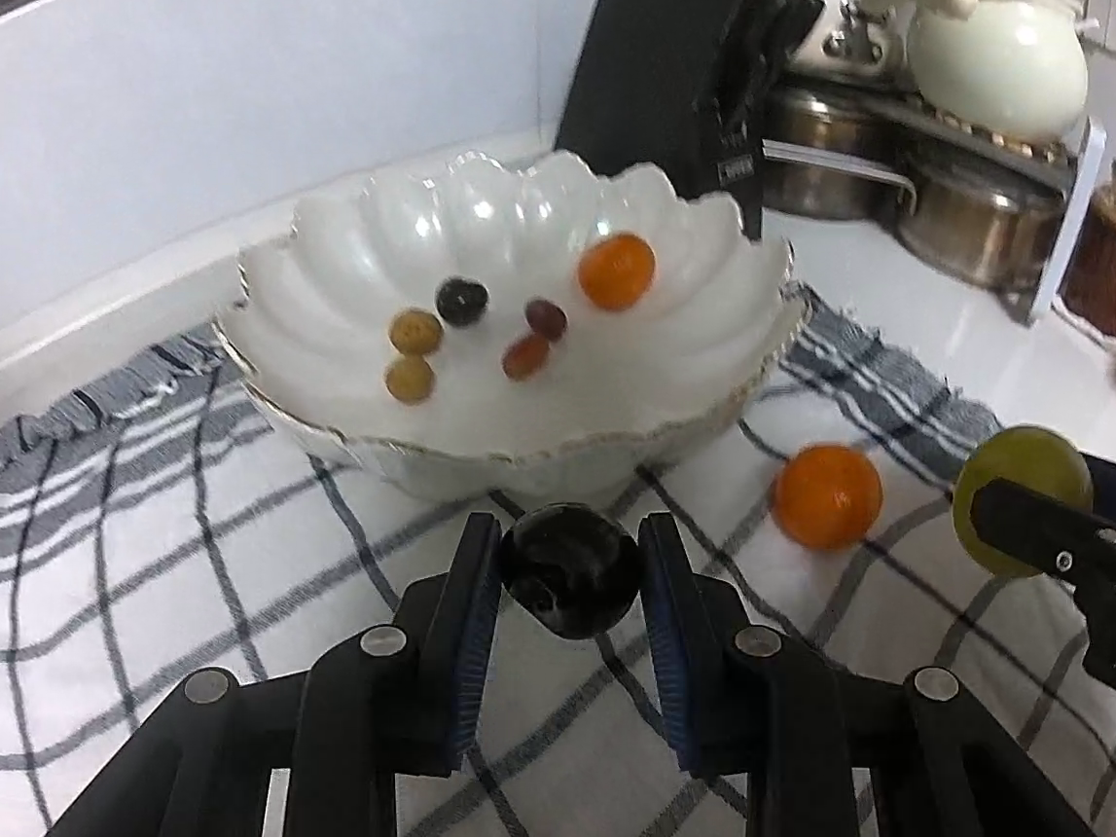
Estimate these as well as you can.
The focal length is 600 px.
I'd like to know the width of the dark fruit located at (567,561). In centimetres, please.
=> 2.9 centimetres.
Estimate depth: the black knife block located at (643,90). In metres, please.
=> 0.364 metres.
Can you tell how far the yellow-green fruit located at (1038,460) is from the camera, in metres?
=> 0.136 metres.
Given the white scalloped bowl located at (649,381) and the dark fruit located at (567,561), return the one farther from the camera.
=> The white scalloped bowl.
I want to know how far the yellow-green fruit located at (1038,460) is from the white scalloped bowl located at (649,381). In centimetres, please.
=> 19.3 centimetres.
